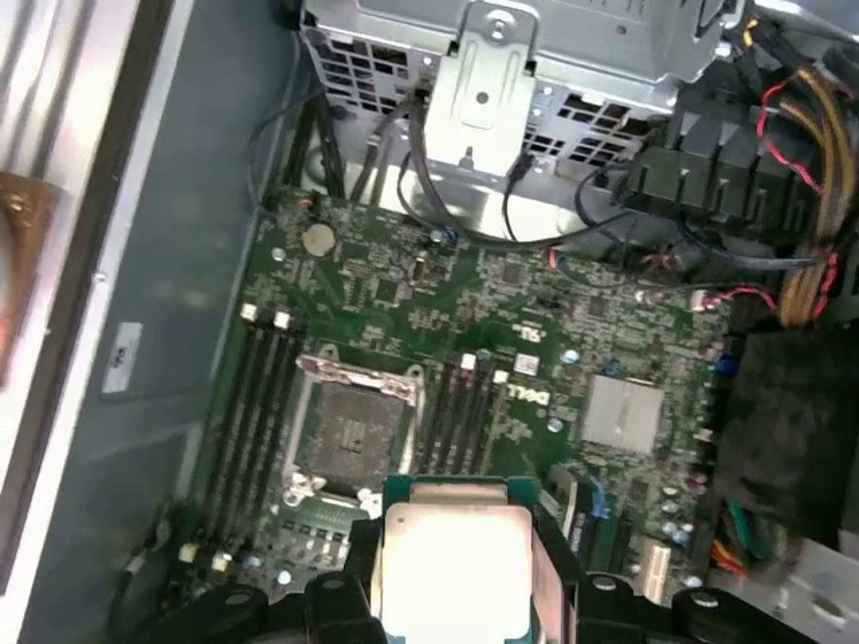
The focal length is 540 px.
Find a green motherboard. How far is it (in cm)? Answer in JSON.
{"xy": [395, 348], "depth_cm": 33.4}
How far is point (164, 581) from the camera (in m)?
0.323
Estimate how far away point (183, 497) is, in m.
0.325
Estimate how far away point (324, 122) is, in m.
0.347
